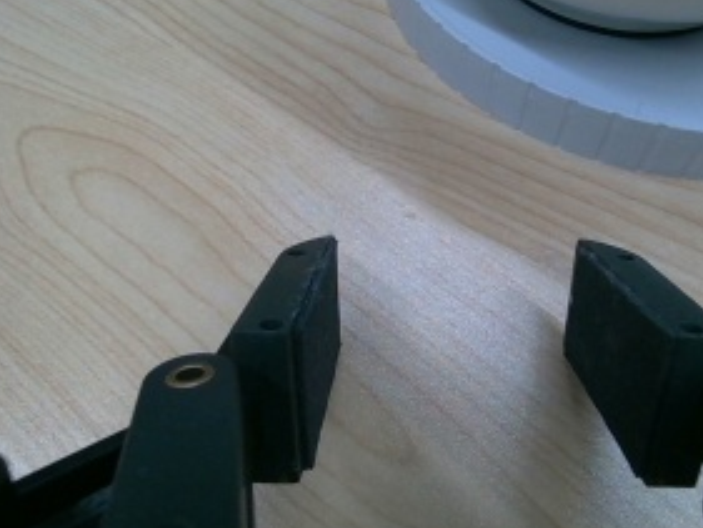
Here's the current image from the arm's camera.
* **sensor-to-point at (251, 188) distance:** 5 in.
* **range delta the point at (561, 116) minus the point at (424, 444):** 1 in.
* **depth of the point at (11, 284):** 5 in.
* **deeper object, the point at (569, 161) vs the point at (436, 489):** The point at (569, 161).
